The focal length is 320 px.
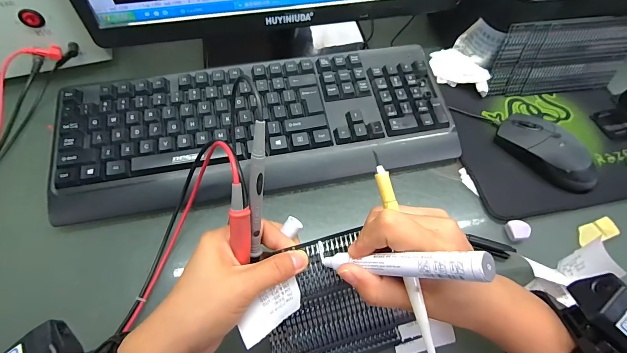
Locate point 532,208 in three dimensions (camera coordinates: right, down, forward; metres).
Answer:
(0.237, 0.034, 0.345)

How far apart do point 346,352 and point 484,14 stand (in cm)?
40.1

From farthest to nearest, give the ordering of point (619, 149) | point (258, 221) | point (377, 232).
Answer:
1. point (619, 149)
2. point (258, 221)
3. point (377, 232)

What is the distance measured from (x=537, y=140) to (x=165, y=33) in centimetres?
45.7

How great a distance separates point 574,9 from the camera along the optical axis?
14.29 inches

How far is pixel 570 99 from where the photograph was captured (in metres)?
0.432

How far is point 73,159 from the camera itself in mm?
325

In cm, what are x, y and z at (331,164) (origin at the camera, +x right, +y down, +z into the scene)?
(2.0, -1.3, 35.8)

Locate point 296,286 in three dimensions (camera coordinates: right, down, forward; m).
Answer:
(-0.014, 0.089, 0.258)

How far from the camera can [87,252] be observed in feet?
1.061

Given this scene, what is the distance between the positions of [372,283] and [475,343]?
0.150 meters

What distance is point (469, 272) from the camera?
15.8cm

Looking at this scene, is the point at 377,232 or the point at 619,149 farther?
the point at 619,149

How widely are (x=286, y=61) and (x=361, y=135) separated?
13.2 centimetres

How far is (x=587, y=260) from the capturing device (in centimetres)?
28.1

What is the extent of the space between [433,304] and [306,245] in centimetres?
10.3

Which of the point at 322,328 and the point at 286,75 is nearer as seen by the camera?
the point at 322,328

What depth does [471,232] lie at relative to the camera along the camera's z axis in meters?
0.331

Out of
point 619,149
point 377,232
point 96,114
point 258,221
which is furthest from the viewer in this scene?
point 619,149

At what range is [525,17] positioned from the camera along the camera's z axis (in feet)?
1.179

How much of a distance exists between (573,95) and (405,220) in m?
0.404

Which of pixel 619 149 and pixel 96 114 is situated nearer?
pixel 96 114

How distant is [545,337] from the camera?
222 millimetres
